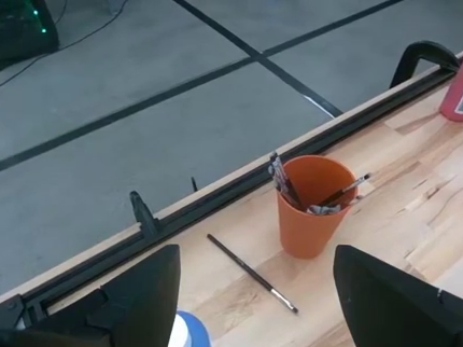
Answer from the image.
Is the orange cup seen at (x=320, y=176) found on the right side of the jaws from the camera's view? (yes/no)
yes
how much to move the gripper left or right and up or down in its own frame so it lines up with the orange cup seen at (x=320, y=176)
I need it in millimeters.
The gripper should go 86 mm right and 56 mm down.
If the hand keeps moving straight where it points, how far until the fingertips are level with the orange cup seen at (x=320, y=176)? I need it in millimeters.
The orange cup seen at (x=320, y=176): 273 mm.
